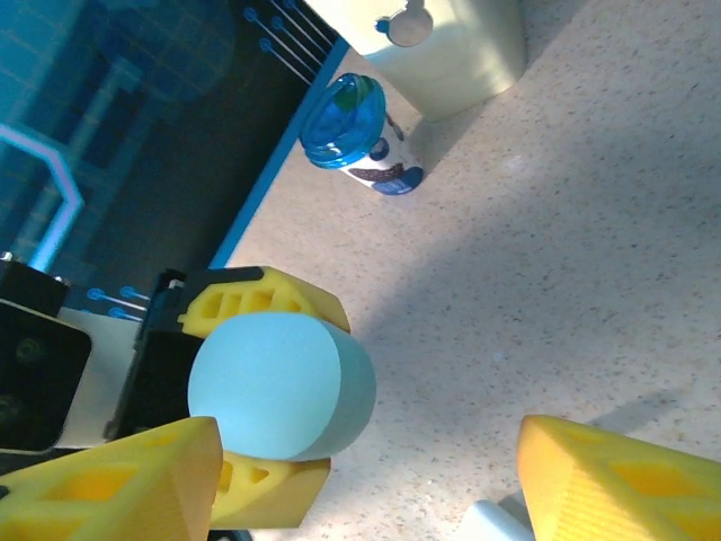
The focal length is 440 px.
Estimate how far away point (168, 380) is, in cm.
17.8
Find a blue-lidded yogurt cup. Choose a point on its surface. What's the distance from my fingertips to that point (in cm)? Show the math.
Where the fingertips would meet: pixel (368, 438), depth ≈ 9.3 cm
Blue-lidded yogurt cup: pixel (352, 135), depth ≈ 39.8 cm
Forward = object depth − fingertip depth = 39.8 − 9.3 = 30.5 cm
Right of the fingertips ≈ -1.1 cm
Down from the fingertips ≈ -16.0 cm
Distance = √(forward² + right² + down²) = √(30.5² + (-1.1)² + (-16.0)²) = 34.5 cm
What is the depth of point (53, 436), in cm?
14.2
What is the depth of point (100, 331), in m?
0.177
